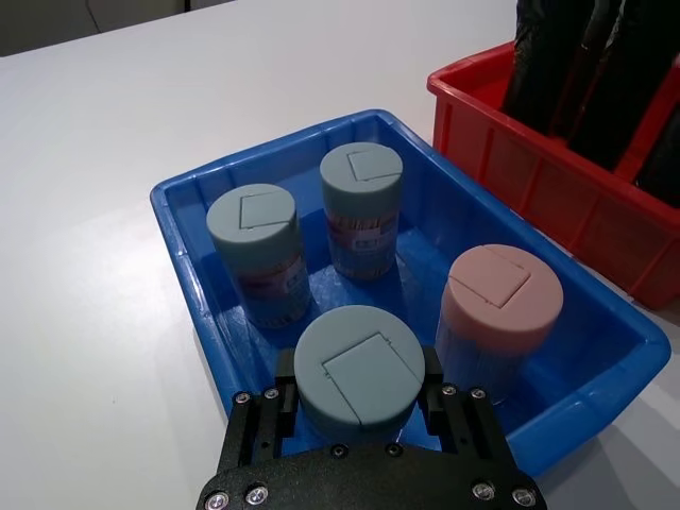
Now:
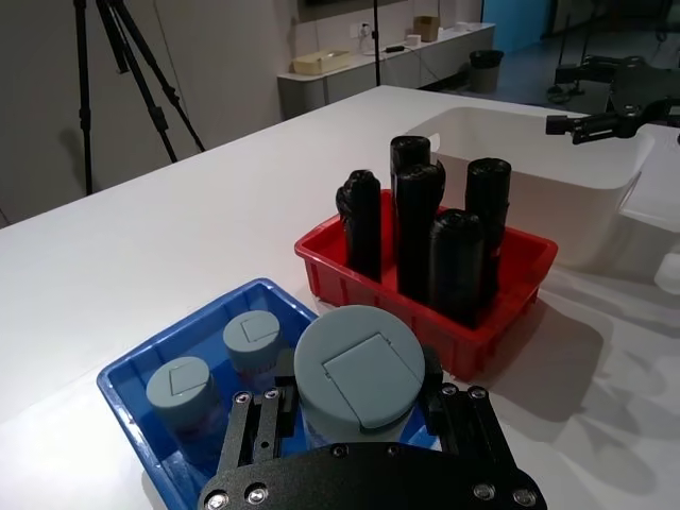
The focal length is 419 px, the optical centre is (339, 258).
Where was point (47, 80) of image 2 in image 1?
out of view
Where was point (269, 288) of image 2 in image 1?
[388, 123]
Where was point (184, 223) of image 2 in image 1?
[281, 49]
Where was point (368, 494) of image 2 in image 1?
on the gripper
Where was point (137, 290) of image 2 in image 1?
[217, 114]
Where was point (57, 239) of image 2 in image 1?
[139, 48]
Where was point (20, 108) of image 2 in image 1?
out of view
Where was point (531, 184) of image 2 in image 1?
out of view
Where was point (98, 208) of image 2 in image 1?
[186, 21]
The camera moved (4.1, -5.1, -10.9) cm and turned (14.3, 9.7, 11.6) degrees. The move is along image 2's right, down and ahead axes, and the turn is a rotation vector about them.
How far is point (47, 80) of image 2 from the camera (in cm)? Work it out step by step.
Same point in image 1: out of view, so can't triangulate
Estimated depth ≈ 218.6 cm
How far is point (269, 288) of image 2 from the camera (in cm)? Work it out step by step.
Same point in image 1: (388, 123)
Lens distortion: small
Without the rotation = (388, 123) rotated by (-14.3, -9.7, -11.6) degrees = (300, 232)
Disparity in y = 232 - 288 = -56 px
Pixels from centre = 232 - 258 = -26 px
Depth = (focal length × move down - pixels from centre × move ahead) / disparity = (419 × (-5.1) - (-26) × (-10.9)) / (-56) = (-2136.9 - 283.4) / (-56) = -2420.3 / (-56) = 43.2 cm
